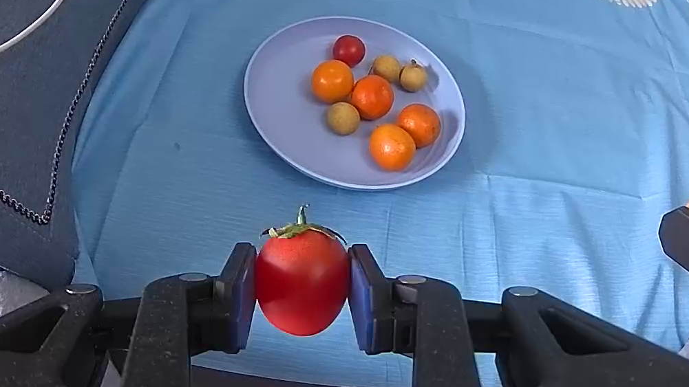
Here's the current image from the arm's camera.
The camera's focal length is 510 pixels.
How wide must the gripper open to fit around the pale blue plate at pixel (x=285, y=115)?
19.3 cm
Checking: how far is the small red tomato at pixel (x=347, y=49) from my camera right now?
46.9 cm
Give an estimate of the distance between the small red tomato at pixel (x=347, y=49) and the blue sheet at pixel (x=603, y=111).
29.0 cm
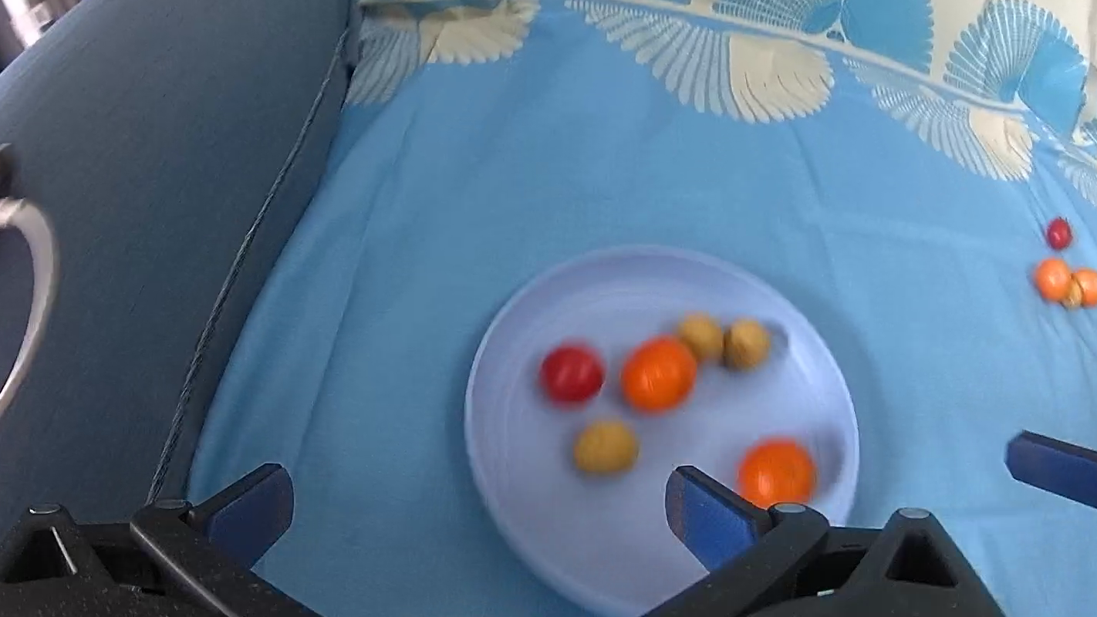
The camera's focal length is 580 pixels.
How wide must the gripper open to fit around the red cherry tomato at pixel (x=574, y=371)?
3.0 cm
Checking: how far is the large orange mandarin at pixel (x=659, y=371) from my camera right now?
25.1 cm
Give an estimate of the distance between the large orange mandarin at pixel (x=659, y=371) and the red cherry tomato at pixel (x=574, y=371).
4.0 cm
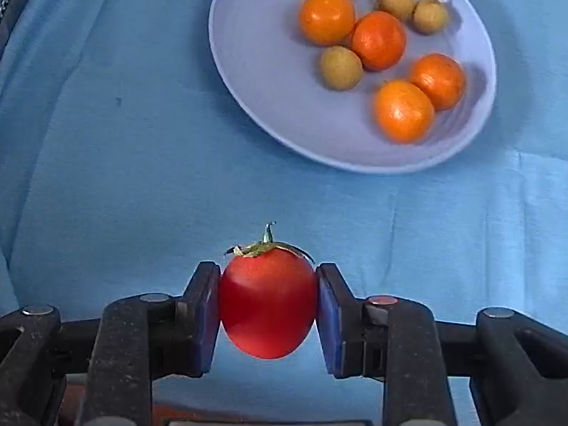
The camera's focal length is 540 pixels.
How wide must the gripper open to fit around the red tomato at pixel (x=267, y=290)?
2.7 cm
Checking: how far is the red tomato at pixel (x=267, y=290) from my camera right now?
13.1 cm
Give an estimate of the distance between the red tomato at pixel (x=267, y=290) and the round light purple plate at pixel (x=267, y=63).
22.3 cm
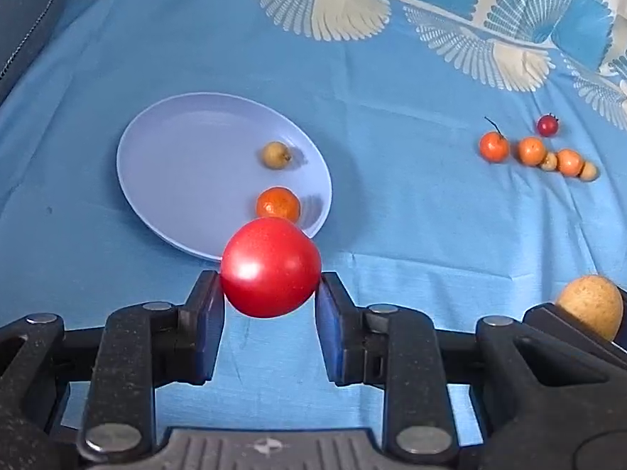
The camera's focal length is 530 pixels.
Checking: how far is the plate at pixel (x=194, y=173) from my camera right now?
47.1 cm
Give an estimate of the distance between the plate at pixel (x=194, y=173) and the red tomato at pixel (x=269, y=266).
34.3 cm
